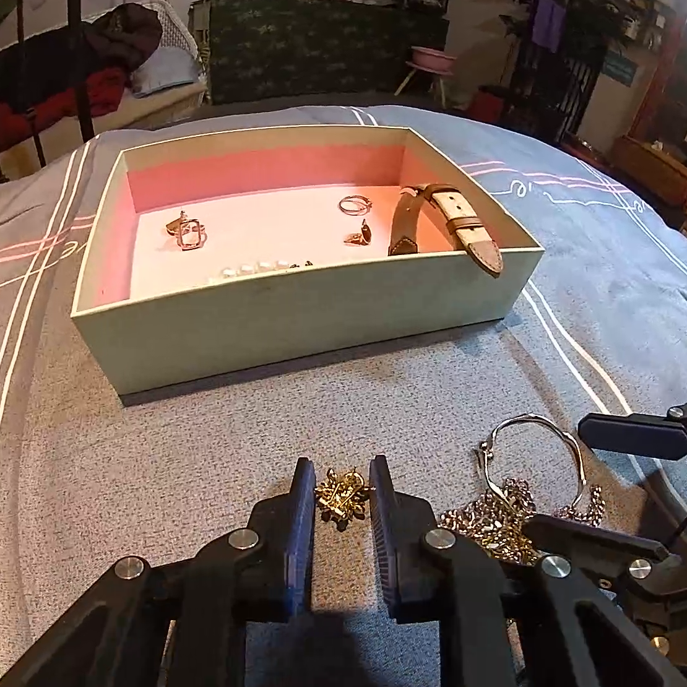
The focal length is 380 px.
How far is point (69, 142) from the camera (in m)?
0.846
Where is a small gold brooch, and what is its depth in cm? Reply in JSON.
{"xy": [340, 497], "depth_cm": 12.4}
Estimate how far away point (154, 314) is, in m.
0.115
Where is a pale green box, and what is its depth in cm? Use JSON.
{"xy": [281, 307], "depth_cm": 13.3}
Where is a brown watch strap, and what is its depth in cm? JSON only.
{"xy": [458, 216], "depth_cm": 14.4}
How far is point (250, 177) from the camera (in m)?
0.228
